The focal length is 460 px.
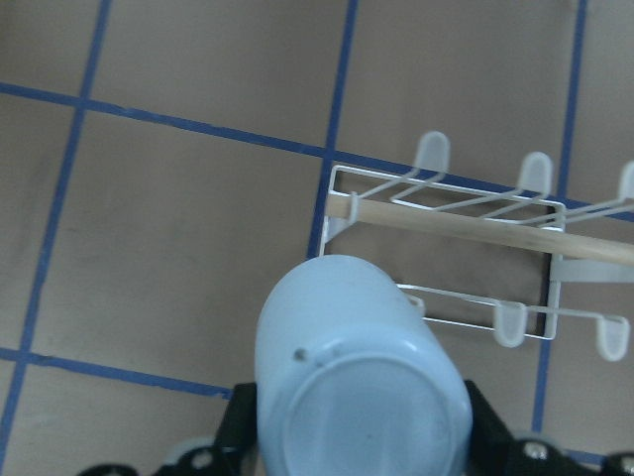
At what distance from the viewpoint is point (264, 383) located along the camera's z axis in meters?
0.128

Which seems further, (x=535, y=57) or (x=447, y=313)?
(x=535, y=57)

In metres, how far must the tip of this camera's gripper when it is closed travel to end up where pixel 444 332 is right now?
0.298

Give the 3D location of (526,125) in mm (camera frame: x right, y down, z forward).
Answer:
(208, -113, 461)

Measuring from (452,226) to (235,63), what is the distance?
289 millimetres

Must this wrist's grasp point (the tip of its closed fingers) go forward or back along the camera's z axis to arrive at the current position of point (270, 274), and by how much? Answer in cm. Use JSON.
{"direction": "forward", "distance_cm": 27.1}

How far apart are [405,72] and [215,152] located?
0.203 metres

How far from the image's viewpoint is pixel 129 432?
16.16 inches

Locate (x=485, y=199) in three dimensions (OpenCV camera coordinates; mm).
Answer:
(162, -37, 448)

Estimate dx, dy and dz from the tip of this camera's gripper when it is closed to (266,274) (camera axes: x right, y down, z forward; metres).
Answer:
(-0.060, -0.024, 0.270)

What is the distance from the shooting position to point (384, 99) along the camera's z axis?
1.487 ft

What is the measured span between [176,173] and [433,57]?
277 mm

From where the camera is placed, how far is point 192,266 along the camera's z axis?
0.427 m

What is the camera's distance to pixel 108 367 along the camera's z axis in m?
0.414

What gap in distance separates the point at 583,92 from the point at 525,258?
0.183 m

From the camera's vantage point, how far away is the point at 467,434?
13.0cm

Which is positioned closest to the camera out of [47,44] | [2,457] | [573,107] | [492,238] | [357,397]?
[357,397]

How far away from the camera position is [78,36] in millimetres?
438

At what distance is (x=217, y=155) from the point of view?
0.437 metres

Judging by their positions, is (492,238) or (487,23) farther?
(487,23)

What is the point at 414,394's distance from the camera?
0.393ft

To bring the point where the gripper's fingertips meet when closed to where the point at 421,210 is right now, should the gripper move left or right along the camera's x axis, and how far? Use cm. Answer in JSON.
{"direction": "right", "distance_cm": 4.8}

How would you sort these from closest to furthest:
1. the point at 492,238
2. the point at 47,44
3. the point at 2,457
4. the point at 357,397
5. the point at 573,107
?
the point at 357,397
the point at 492,238
the point at 2,457
the point at 47,44
the point at 573,107

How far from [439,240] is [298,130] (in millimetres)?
172

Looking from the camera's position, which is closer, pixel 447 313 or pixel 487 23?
pixel 447 313

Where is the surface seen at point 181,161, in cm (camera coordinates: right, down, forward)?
(-12.9, -7.2, 43.4)

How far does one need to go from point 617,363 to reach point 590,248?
24.9 cm
